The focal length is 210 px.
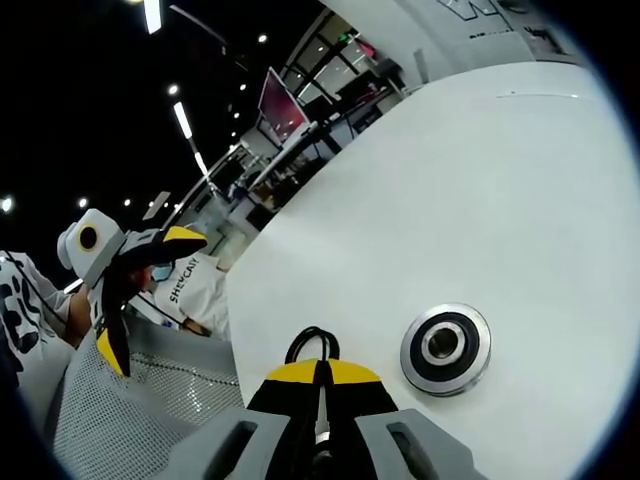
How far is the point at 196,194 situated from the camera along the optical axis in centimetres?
401.4

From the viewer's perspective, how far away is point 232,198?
129.32 inches

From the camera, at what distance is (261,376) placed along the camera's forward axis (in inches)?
6.44

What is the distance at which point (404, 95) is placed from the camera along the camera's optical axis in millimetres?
1657

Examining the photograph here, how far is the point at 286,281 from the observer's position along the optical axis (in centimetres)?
25.1

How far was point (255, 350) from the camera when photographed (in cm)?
19.7

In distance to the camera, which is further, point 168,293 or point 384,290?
point 168,293

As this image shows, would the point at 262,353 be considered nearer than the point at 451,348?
No

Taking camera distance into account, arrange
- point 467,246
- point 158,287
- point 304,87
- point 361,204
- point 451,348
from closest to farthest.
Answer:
point 451,348 < point 467,246 < point 361,204 < point 158,287 < point 304,87

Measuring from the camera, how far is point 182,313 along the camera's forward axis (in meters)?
0.737

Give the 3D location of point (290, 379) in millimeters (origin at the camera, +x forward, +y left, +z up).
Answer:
(78, 14, -53)

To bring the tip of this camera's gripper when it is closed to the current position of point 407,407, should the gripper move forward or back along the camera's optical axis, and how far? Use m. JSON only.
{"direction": "back", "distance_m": 0.047}

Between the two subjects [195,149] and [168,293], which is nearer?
[168,293]

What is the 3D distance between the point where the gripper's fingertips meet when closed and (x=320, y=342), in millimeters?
26

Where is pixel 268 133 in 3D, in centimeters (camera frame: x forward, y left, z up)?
(416.7, 123.5, 276.8)

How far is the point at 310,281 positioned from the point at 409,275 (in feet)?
0.357

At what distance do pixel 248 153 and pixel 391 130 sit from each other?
464.0 centimetres

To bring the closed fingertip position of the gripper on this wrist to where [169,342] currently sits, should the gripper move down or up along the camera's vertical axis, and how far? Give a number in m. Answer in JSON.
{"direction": "down", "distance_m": 0.059}

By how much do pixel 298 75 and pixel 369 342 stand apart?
174.40 inches

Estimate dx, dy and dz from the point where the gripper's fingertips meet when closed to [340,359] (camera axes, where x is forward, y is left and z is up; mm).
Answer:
(3, -8, -9)

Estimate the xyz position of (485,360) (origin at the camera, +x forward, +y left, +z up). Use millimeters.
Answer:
(58, -65, -43)

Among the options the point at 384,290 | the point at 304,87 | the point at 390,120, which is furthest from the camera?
the point at 304,87

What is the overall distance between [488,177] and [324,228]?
8.17 inches

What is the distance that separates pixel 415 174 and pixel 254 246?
14.93 inches

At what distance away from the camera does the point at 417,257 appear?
14.3cm

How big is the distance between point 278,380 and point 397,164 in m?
0.291

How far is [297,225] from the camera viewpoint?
36.3 cm
